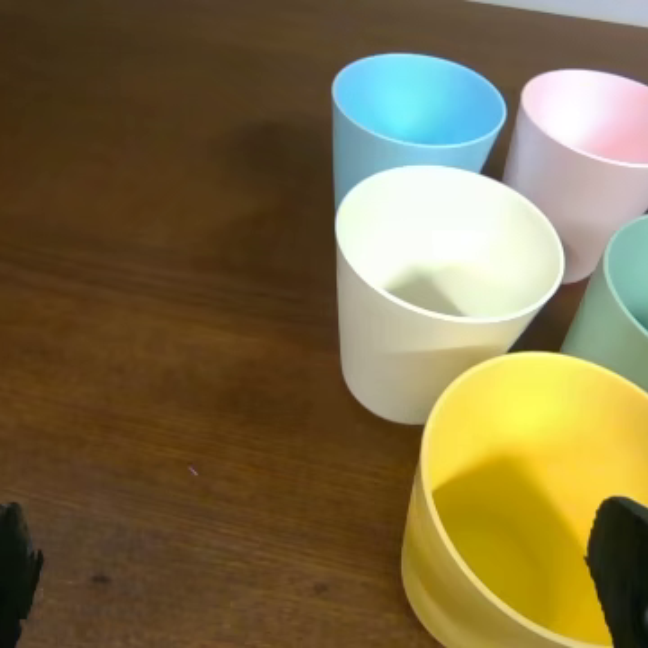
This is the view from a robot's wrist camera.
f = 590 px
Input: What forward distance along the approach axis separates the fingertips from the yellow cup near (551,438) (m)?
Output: Estimated 0.080 m.
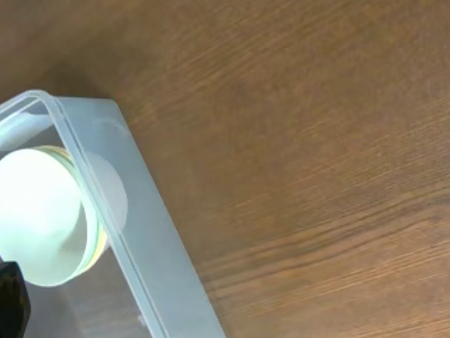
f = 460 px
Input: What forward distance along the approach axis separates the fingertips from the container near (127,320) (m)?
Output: Estimated 0.259 m.
